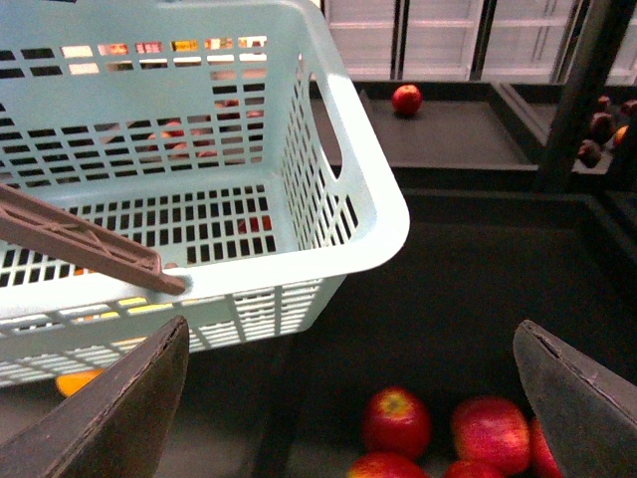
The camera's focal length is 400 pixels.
Q: is the gripper right of the basket at (359,214)
[A] No
[B] Yes
A: [A] No
Q: What's the range from the camera to the basket at (359,214)?
[A] 50.8 centimeters
[B] 23.9 centimeters
A: [B] 23.9 centimeters
